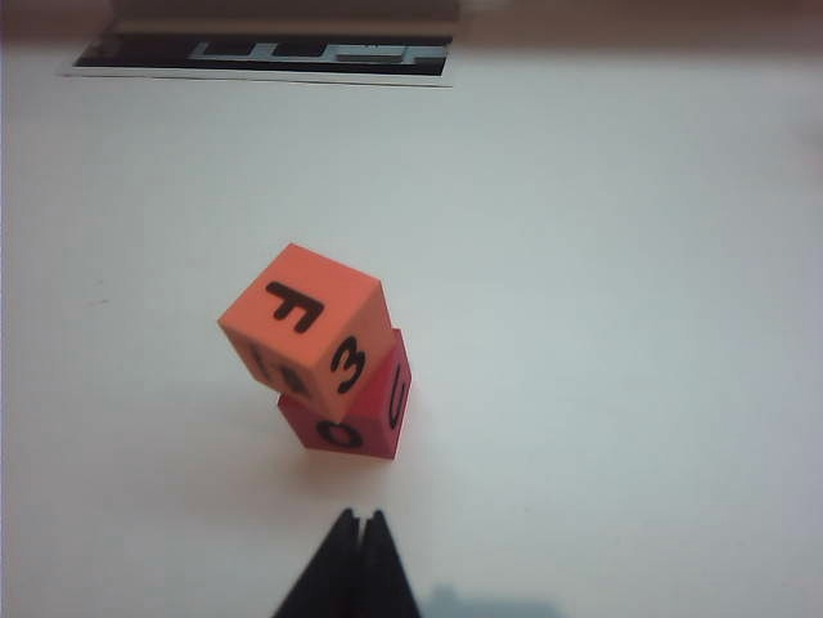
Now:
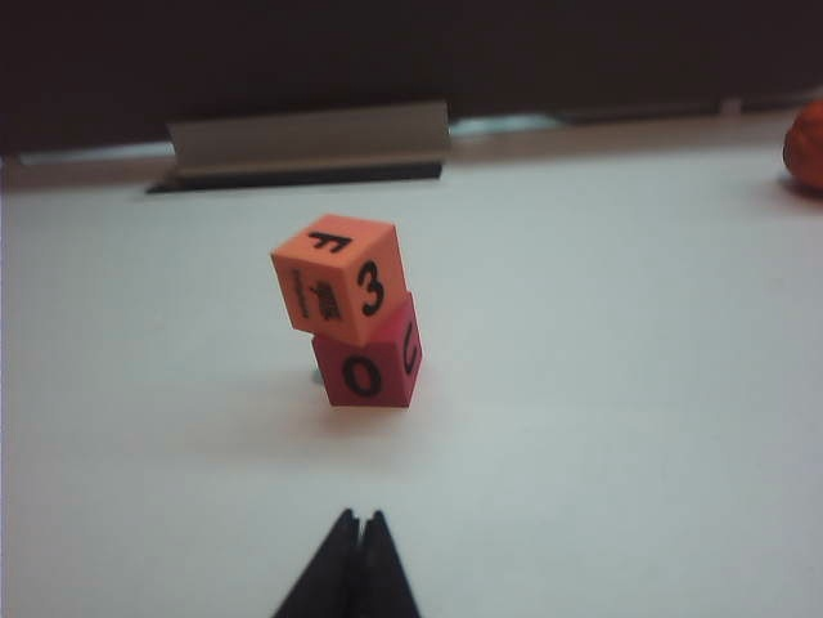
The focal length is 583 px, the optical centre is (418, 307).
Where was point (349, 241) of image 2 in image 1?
[321, 309]
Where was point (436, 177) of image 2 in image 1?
[439, 73]
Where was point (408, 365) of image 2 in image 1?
[393, 417]
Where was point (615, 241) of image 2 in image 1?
[650, 210]
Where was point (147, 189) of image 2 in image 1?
[76, 59]
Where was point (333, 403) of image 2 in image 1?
[307, 447]
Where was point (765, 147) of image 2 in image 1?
out of view
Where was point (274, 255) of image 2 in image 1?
[224, 324]
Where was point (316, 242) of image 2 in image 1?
[278, 306]
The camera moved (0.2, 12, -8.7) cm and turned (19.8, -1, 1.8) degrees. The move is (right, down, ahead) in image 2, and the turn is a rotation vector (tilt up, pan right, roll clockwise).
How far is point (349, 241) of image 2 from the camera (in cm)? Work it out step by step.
In image 1: (321, 309)
Lens distortion: small
Without the rotation = (321, 309) rotated by (-19.8, 1, -1.8) degrees = (329, 522)
Shift in y = 522 - 241 = 281 px
Pixels from centre = 522 - 307 = 215 px
Depth = (focal length * move down - pixels from centre * move ahead) / shift = (583 * 12 - 215 * (-8.7)) / 281 = (6996 - (-1870.5)) / 281 = 8866.5 / 281 = 31.6 cm
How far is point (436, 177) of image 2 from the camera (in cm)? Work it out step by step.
In image 1: (439, 73)
Lens distortion: small
Without the rotation = (439, 73) rotated by (-19.8, 1, -1.8) degrees = (444, 285)
Shift in y = 285 - 177 = 108 px
Pixels from centre = 285 - 307 = -22 px
Depth = (focal length * move down - pixels from centre * move ahead) / shift = (583 * 12 - (-22) * (-8.7)) / 108 = (6996 - 191.4) / 108 = 6804.6 / 108 = 63.0 cm
